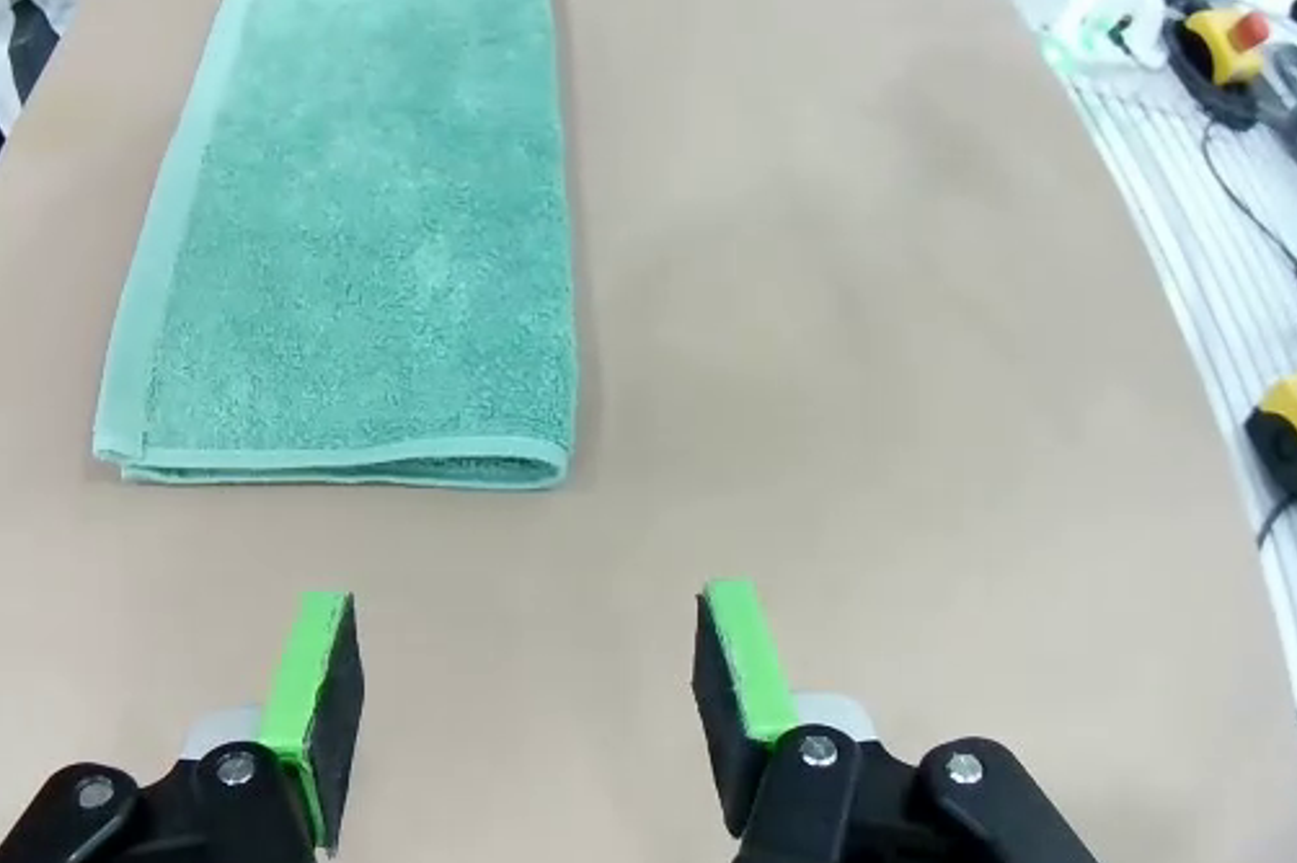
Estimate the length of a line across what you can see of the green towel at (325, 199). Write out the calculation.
True size ≈ 17.9 cm
Endpoints: (152, 197), (563, 204)
Size in pixels = √((563 − 152)² + (204 − 197)²) = 411 px
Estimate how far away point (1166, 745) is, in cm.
28.9
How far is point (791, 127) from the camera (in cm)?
44.9
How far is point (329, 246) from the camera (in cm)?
37.6
